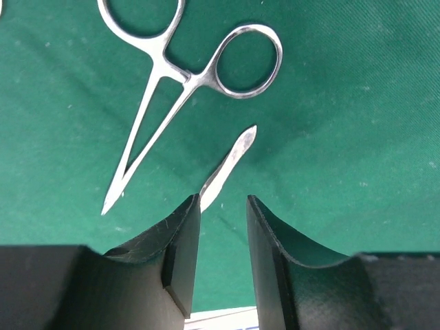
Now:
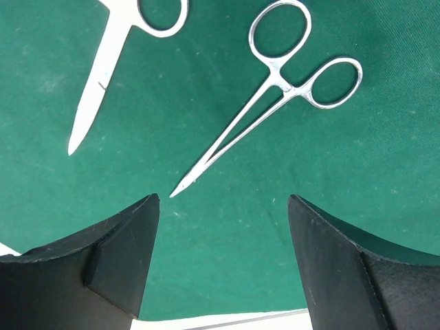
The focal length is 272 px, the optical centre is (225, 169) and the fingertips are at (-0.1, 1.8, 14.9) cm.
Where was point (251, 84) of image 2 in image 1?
[137, 78]
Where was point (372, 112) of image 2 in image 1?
[312, 94]
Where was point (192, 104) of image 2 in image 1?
[73, 111]
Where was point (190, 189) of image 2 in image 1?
[121, 203]
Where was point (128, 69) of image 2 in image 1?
out of view
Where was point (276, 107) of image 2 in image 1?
[181, 102]
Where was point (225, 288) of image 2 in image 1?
[204, 289]
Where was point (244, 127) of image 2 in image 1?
[153, 131]
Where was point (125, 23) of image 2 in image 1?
out of view
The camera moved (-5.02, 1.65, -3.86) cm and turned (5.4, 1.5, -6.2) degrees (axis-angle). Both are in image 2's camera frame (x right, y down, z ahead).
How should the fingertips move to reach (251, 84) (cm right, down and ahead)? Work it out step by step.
Same point in image 1: (137, 78)
Lens distortion: small
Without the rotation = (137, 78) rotated by (-5.4, -1.5, 6.2) degrees = (140, 96)
Disparity in x = 140 − 251 = -111 px
Pixels from centre = 140 − 225 = -85 px
Depth = (focal length × move right − pixels from centre × move ahead) ÷ disparity = (272 × (-5.02) − (-85) × (-3.86)) ÷ (-111) = (-1365.44 − 328.1) ÷ (-111) = -1693.54 ÷ (-111) = 15.3 cm
Right of the camera = (x − centre x) × depth ÷ focal length = (251 − 225) × 15.3 ÷ 272 = 1.5 cm
Down from the camera = (y − centre y) × depth ÷ focal length = (84 − 169) × 15.3 ÷ 272 = -4.8 cm
Offset = (right, down, depth) − fingertips = (1.5, -4.8, 15.3) − (-0.1, 1.8, 14.9) = (1.6, -6.6, 0.4) cm
If I closed now, would that point be between the fingertips? no
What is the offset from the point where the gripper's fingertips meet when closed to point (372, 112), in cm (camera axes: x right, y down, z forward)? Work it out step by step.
Same point in image 1: (312, 94)
Lens distortion: small
Without the rotation = (312, 94) rotated by (-5.4, -1.5, 6.2) degrees = (309, 131)
Disparity in x = 309 − 372 = -63 px
Pixels from centre = 309 − 225 = 84 px
Depth = (focal length × move right − pixels from centre × move ahead) ÷ disparity = (272 × (-5.02) − 84 × (-3.86)) ÷ (-63) = (-1365.44 − (-324.24)) ÷ (-63) = -1041.2 ÷ (-63) = 16.5 cm
Right of the camera = (x − centre x) × depth ÷ focal length = (372 − 225) × 16.5 ÷ 272 = 8.9 cm
Down from the camera = (y − centre y) × depth ÷ focal length = (112 − 169) × 16.5 ÷ 272 = -3.5 cm
Offset = (right, down, depth) − fingertips = (8.9, -3.5, 16.5) − (-0.1, 1.8, 14.9) = (9.0, -5.3, 1.6) cm
If I closed now, would that point be between the fingertips? no
